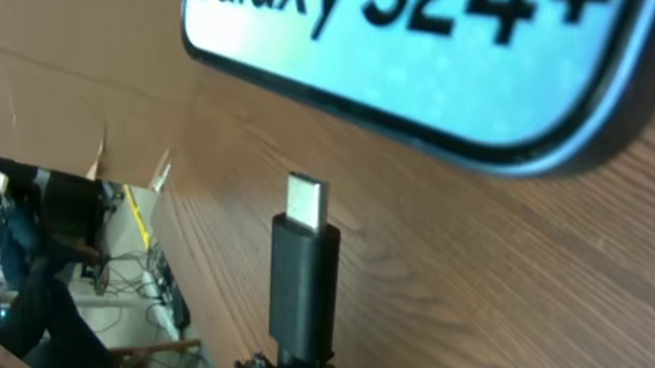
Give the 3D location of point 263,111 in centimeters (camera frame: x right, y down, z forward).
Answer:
(-8.0, -8.9, 65.2)

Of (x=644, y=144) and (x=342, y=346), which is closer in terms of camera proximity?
(x=644, y=144)

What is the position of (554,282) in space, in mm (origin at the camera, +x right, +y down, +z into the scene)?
(140, 61, 329)

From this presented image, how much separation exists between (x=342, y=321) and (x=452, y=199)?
0.15 m

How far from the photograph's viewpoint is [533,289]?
33.8 centimetres

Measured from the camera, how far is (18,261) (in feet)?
10.20

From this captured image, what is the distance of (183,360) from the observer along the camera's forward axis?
2.21 meters

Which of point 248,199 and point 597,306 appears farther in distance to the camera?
point 248,199

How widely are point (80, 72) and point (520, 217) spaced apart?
2.069 feet

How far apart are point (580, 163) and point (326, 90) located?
29 millimetres

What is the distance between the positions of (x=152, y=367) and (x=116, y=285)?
107.6 centimetres

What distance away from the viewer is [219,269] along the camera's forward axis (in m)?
0.66

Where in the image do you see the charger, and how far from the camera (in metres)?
(303, 287), 0.084 metres

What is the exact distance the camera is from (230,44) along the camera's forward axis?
77mm

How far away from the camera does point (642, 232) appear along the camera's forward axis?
29.7 centimetres

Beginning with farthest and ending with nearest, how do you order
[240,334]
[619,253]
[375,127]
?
[240,334] > [619,253] > [375,127]

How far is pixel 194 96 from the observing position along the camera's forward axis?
0.83 meters

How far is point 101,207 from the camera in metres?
3.38
